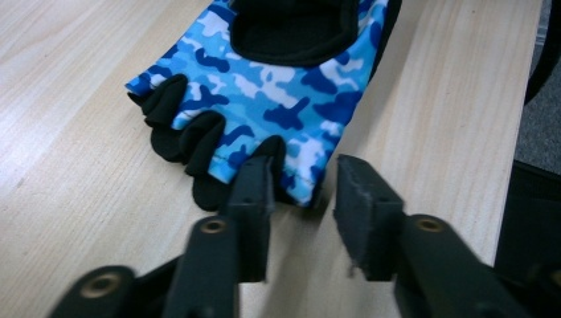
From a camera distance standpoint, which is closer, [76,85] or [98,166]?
[98,166]

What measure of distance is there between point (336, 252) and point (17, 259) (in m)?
0.126

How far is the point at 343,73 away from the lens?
0.348 feet

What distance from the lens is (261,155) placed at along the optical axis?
0.305 ft

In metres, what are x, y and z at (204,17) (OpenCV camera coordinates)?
(-0.032, -0.061, 0.124)

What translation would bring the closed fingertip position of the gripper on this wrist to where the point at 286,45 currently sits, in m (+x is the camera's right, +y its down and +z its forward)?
(-0.008, -0.052, 0.003)

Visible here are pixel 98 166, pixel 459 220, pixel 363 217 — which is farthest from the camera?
pixel 98 166

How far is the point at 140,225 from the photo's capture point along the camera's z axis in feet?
0.377

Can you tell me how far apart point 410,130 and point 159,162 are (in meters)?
0.110

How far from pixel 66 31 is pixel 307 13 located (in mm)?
148

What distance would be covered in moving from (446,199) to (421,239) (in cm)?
5.6

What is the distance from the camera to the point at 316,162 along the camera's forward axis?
94 millimetres

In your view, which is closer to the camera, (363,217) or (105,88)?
(363,217)

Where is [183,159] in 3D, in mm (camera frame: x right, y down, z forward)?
(-40, 1, 118)

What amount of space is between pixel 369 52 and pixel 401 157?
0.044 metres

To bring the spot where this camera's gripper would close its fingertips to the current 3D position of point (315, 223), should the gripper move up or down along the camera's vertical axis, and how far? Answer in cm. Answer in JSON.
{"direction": "down", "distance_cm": 1.8}

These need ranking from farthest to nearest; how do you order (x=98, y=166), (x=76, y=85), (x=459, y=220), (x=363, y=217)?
(x=76, y=85) → (x=98, y=166) → (x=459, y=220) → (x=363, y=217)

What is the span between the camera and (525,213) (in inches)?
8.13

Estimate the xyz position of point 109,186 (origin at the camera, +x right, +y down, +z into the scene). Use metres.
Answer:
(-0.074, 0.012, 0.124)

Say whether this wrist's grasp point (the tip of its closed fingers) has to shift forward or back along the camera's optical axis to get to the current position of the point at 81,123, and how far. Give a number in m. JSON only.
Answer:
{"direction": "forward", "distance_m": 0.027}

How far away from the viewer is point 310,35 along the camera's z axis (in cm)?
11.5

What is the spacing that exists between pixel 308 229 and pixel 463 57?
0.110 metres

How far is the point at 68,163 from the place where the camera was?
13.0 centimetres

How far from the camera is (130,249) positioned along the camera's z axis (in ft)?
0.366

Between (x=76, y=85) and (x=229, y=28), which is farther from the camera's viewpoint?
(x=76, y=85)

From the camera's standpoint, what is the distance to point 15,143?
0.138m

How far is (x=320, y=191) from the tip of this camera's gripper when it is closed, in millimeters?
9
